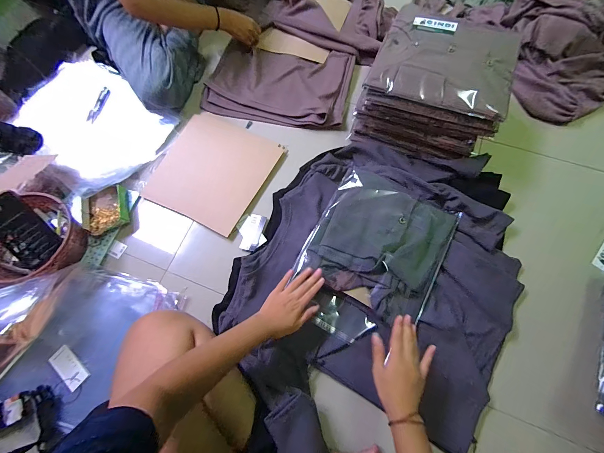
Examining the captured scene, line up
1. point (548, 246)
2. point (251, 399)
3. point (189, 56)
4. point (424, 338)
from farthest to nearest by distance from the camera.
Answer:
1. point (189, 56)
2. point (548, 246)
3. point (424, 338)
4. point (251, 399)

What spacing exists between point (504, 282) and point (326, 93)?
0.619 m

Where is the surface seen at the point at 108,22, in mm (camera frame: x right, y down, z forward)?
(-519, -548, 727)

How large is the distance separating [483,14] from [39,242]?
50.02 inches

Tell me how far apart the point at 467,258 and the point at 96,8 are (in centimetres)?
112.2

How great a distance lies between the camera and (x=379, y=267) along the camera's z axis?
54.3 cm

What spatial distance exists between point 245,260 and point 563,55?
0.978 metres

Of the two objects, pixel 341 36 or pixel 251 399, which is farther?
pixel 341 36

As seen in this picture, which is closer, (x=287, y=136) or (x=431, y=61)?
(x=431, y=61)

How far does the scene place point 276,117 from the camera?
728 millimetres

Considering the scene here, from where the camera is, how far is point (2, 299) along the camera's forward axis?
0.507m

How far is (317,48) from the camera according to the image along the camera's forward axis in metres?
0.805

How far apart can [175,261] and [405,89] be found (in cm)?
61.6

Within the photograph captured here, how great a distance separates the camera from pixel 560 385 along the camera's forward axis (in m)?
0.530

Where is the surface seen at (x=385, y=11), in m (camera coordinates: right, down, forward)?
(0.241, -0.622, 0.781)

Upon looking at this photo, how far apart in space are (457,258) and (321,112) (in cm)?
47.9

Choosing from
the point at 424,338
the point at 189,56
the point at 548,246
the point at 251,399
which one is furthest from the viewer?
the point at 189,56

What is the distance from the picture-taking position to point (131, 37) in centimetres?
69.1

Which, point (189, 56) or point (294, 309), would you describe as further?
point (189, 56)

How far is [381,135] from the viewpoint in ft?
2.227

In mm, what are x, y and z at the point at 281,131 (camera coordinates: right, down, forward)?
(-55, -252, 714)

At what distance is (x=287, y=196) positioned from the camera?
2.085 ft

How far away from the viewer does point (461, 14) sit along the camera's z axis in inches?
31.69
